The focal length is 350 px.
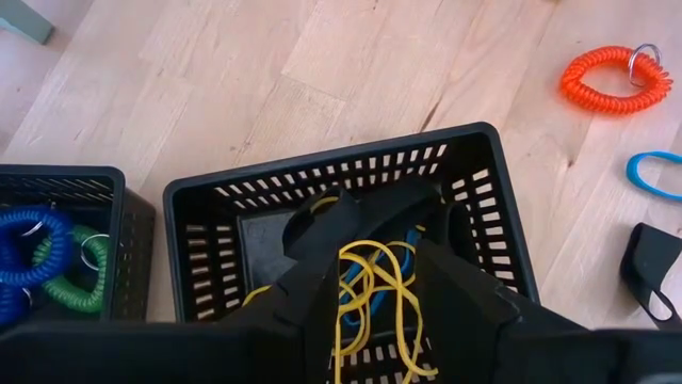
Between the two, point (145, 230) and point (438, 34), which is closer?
point (145, 230)

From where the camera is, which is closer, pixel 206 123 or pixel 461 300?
pixel 461 300

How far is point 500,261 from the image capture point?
0.166 metres

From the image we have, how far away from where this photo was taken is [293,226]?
0.185 m

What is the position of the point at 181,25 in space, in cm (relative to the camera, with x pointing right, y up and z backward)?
(-10.8, 11.4, -22.8)

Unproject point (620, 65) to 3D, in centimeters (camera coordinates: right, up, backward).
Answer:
(16.9, 7.9, -20.9)

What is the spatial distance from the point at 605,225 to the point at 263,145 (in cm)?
20.9

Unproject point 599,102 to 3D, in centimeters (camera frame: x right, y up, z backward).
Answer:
(15.2, 5.5, -20.2)

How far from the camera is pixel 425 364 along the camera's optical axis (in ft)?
0.542

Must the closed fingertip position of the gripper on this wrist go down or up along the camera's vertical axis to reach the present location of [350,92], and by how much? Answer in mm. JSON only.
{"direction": "up", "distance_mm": 84}

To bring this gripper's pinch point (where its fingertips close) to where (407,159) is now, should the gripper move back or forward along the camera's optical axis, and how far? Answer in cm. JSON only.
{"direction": "forward", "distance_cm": 5.9}

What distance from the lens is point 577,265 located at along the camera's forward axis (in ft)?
0.648

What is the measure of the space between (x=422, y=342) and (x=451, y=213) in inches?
2.75

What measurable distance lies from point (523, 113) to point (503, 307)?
0.181 metres

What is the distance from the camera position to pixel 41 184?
174mm

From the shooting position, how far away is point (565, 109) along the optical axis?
20.9 cm

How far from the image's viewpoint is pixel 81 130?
0.222 metres

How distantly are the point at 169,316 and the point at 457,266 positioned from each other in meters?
0.186

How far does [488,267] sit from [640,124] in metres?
0.138

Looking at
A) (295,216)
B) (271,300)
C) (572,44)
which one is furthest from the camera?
(572,44)

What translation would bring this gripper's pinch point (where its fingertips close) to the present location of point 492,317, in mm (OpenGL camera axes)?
(17, -3, 48)

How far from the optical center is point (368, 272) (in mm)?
179

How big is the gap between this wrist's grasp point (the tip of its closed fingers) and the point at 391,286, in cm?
8.6

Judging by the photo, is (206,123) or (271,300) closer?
(271,300)

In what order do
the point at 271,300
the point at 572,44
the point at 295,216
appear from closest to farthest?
the point at 271,300, the point at 295,216, the point at 572,44

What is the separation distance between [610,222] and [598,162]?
36 mm

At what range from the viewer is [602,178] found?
0.666 ft
